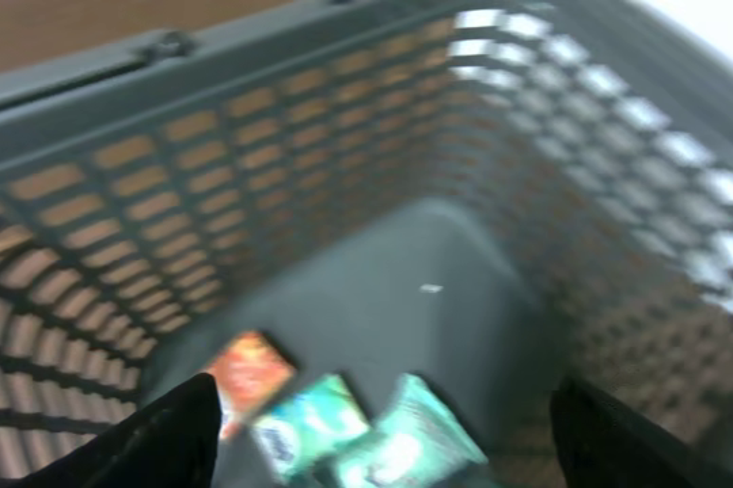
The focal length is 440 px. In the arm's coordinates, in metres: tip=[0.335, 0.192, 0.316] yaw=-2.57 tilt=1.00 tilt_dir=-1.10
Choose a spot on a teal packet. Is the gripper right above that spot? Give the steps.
Teal packet: pixel (315, 422)
Where the gripper would land: (325, 472)
Gap right in the picture ≈ -0.010 m
Gap up in the picture ≈ 0.035 m
Picture right, in the arm's axes = (cos(yaw), sin(yaw)) = (cos(-2.57), sin(-2.57)) = (-0.841, -0.541)
Picture up, in the arm's axes = (-sin(yaw), cos(yaw)) = (0.541, -0.841)
Move = gap right * picture right + gap up * picture up = -0.010 * (-0.841, -0.541) + 0.035 * (0.541, -0.841) = (0.027, -0.024) m
Target = tip + move = (0.335, 0.192) + (0.027, -0.024) = (0.362, 0.168) m
Distance to move = sqrt(0.027^2 + (-0.024)^2) = 0.036 m
Lined up (within 0.02 m)? 0.036 >= 0.02, so no
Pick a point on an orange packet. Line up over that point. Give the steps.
Orange packet: pixel (251, 372)
Where the gripper would land: (325, 472)
Gap right in the picture ≈ -0.063 m
Gap up in the picture ≈ 0.070 m
Picture right, in the arm's axes = (cos(yaw), sin(yaw)) = (cos(-2.57), sin(-2.57)) = (-0.841, -0.541)
Picture up, in the arm's axes = (-sin(yaw), cos(yaw)) = (0.541, -0.841)
Move = gap right * picture right + gap up * picture up = -0.063 * (-0.841, -0.541) + 0.070 * (0.541, -0.841) = (0.091, -0.025) m
Target = tip + move = (0.335, 0.192) + (0.091, -0.025) = (0.426, 0.167) m
Distance to move = sqrt(0.091^2 + (-0.025)^2) = 0.094 m
Lined up before moving (within 0.02 m)? 0.094 >= 0.02, so no
